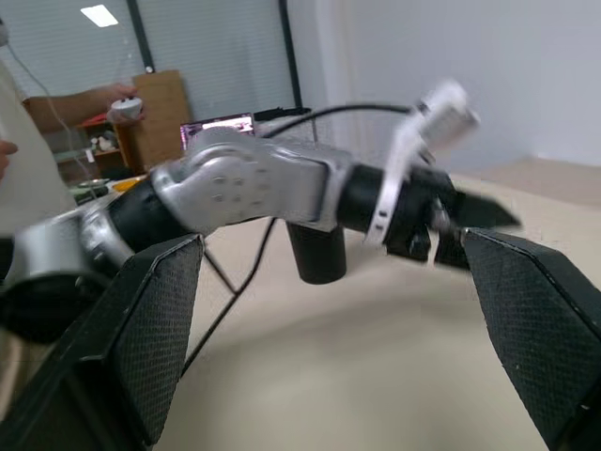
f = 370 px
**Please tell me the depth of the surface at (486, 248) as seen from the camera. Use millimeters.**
approximately 89 mm

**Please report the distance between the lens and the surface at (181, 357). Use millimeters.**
approximately 81 mm

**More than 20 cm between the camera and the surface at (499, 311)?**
nope

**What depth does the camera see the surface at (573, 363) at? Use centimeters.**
approximately 6.1 cm

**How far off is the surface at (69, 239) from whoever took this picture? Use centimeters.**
approximately 24.7 cm

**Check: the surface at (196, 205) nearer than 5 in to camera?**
nope

